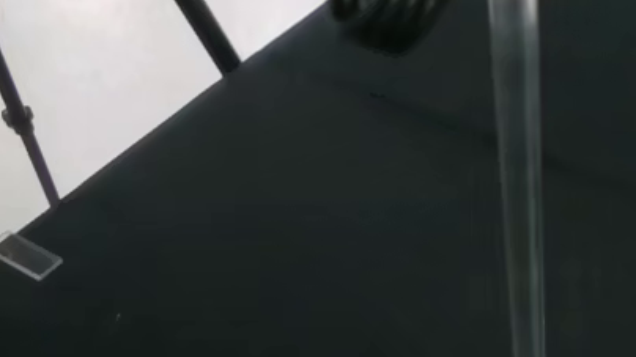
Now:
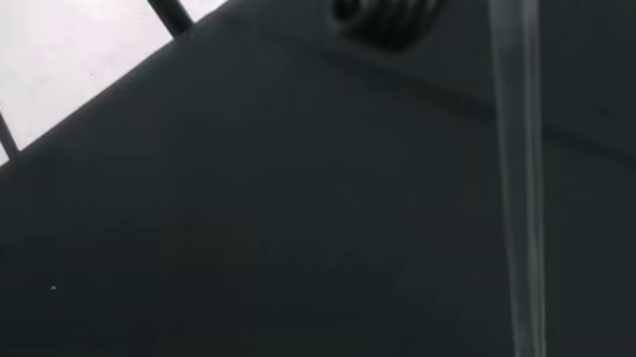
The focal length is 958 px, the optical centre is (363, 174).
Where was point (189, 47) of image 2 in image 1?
[235, 85]
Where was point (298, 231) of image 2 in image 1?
[350, 265]
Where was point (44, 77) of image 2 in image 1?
[72, 105]
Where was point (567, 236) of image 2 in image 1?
[610, 275]
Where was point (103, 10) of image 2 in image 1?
[129, 39]
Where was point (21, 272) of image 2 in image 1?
[86, 300]
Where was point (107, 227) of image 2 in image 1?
[168, 258]
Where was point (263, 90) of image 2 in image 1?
[312, 127]
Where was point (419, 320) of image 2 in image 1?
[470, 353]
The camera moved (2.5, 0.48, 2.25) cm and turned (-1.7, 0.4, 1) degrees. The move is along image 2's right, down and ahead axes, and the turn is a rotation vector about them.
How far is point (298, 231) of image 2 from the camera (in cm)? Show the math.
Same point in image 1: (350, 265)
Lens distortion: small
With the camera's turn undone = (350, 265) rotated by (1.7, -0.4, -1) degrees = (345, 237)
Shift in x = 345 - 298 = 47 px
Pixels from centre = 345 - 363 = -18 px
Depth = (focal length * move right - pixels from centre * move ahead) / shift = (958 * 2.5 - (-18) * 2.25) / 47 = (2395 - (-40.5)) / 47 = 2435.5 / 47 = 51.8 cm
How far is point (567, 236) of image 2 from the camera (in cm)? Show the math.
Same point in image 1: (610, 275)
Lens distortion: small
With the camera's turn undone = (610, 275) rotated by (1.7, -0.4, -1) degrees = (604, 242)
Shift in x = 604 - 567 = 37 px
Pixels from centre = 604 - 363 = 241 px
Depth = (focal length * move right - pixels from centre * move ahead) / shift = (958 * 2.5 - 241 * 2.25) / 37 = (2395 - 542.25) / 37 = 1852.75 / 37 = 50.1 cm
